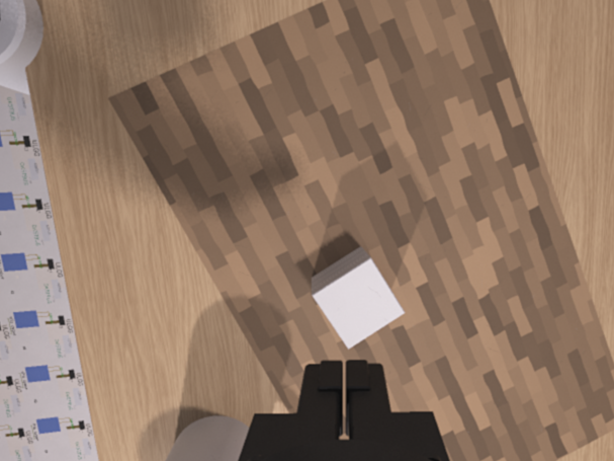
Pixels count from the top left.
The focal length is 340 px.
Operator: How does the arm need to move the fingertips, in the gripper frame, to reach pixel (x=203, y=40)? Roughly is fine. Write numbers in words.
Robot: left by one hundred nineteen millimetres, then up by one hundred seventy millimetres, then forward by two hundred twenty-six millimetres
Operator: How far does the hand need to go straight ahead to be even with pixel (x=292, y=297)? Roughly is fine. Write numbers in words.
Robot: two hundred nine millimetres
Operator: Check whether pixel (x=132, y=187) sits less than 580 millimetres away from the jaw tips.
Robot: yes
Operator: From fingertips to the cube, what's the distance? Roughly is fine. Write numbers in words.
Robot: one hundred sixty-five millimetres
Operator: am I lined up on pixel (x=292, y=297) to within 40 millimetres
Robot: no
